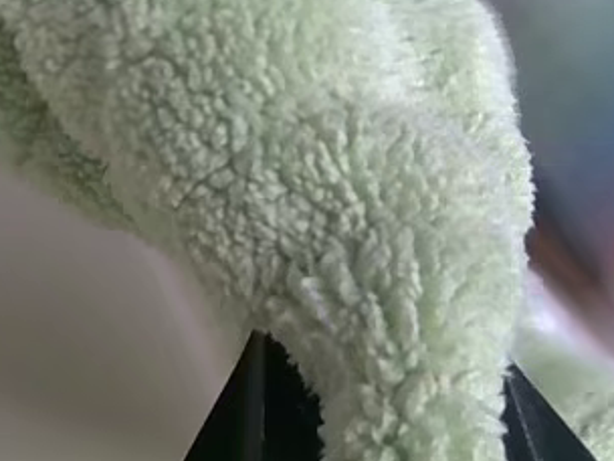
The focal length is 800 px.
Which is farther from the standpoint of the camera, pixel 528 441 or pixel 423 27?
pixel 423 27

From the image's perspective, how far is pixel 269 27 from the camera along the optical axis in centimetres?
7.6

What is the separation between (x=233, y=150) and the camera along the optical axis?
0.073m

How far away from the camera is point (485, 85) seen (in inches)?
3.91

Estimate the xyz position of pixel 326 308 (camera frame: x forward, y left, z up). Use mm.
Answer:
(64, -2, -6)

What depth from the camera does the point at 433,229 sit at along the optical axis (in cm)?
6.5

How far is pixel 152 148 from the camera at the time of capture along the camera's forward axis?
7.6 centimetres

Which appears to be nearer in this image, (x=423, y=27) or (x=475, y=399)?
(x=475, y=399)

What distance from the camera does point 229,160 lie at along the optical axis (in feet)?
0.238

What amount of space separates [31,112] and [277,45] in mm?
37

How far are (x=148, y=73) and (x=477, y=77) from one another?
4.2cm

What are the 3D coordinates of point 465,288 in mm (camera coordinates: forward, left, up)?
(63, -12, -5)

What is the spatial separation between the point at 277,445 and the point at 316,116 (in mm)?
29

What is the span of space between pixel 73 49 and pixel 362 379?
47mm

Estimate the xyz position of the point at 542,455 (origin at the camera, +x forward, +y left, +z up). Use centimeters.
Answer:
(6.4, -1.9, -1.8)

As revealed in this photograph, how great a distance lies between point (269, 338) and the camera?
7.0cm

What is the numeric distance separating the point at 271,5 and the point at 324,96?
0.012m

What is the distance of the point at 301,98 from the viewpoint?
2.87 inches

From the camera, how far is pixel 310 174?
0.069m
